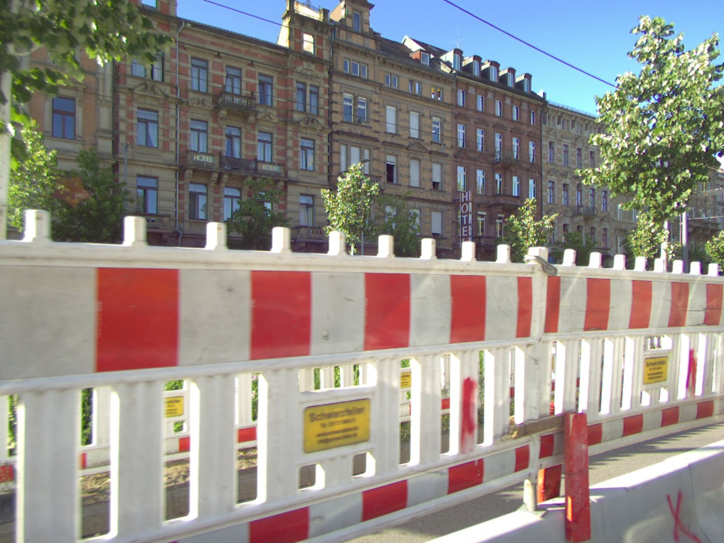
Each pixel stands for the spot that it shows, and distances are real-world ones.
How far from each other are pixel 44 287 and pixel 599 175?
85.7ft

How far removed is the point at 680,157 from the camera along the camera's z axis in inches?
355

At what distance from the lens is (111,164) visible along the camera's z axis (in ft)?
85.6

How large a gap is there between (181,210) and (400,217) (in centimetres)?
1367

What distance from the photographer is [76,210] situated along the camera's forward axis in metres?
20.0

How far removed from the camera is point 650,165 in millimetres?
9008

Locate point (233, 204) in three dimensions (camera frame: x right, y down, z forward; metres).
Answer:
(-8.51, -4.22, 30.93)

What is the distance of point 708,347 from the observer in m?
3.15

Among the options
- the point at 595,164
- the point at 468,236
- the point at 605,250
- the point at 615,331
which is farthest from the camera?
the point at 605,250

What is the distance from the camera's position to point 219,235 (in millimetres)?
29377

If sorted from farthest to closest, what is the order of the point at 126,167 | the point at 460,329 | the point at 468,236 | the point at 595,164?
the point at 468,236 > the point at 126,167 > the point at 595,164 > the point at 460,329

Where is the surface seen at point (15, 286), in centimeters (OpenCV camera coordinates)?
(-1776, 72, 2317)

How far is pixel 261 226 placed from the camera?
2424 centimetres

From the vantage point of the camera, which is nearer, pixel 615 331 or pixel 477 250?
pixel 615 331

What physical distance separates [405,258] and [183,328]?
87.1 ft

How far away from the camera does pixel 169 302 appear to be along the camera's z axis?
89.4 ft

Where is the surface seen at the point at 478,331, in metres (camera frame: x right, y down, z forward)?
(0.47, 0.23, 1.97)

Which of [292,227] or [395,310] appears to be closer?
[395,310]

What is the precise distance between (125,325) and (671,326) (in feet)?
40.8

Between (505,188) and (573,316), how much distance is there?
4498 centimetres

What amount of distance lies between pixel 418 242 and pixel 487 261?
34.4ft

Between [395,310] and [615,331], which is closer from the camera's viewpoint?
[395,310]

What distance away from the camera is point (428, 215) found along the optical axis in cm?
3951
